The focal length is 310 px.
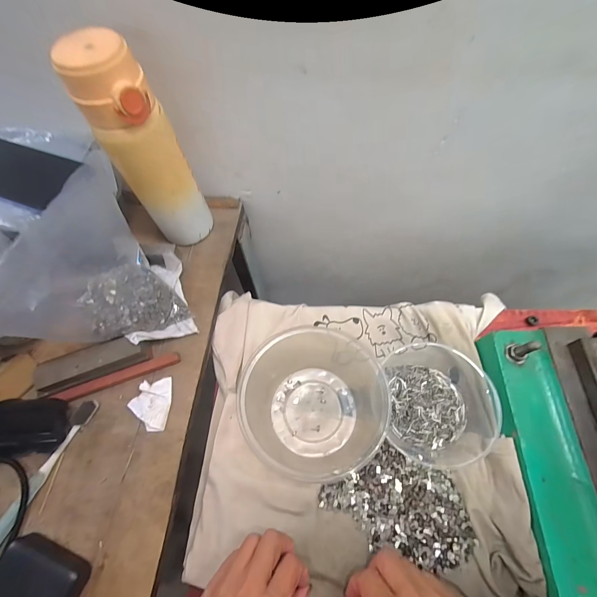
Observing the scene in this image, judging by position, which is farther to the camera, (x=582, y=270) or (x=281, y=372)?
(x=582, y=270)

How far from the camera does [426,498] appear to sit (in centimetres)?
31.0

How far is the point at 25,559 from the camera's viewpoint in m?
0.27

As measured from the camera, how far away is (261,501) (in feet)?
1.06

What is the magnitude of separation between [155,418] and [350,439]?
0.697 ft

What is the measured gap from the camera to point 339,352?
1.300ft

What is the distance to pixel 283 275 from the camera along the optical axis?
67.5 cm

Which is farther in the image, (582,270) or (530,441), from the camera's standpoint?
(582,270)

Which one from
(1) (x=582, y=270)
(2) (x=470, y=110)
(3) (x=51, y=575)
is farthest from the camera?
(1) (x=582, y=270)

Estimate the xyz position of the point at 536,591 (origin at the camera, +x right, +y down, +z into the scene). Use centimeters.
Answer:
(19.9, 24.5, 26.2)

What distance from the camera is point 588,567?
0.837ft

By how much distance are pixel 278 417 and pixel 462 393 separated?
21.2 cm

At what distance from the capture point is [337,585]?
293 mm

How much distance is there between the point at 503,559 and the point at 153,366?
15.40 inches

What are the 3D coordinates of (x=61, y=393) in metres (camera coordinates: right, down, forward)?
(-0.253, 0.101, 0.335)

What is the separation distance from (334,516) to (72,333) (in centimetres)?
32.8

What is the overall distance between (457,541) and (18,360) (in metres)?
0.51

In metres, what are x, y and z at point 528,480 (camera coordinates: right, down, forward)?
(0.210, 0.167, 0.287)

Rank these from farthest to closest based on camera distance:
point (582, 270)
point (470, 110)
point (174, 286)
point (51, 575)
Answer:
point (582, 270) → point (174, 286) → point (470, 110) → point (51, 575)

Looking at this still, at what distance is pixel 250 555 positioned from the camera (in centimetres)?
27.4

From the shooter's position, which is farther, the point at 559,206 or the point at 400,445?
the point at 559,206

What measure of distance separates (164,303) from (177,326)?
0.03 meters

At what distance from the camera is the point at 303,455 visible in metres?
0.34
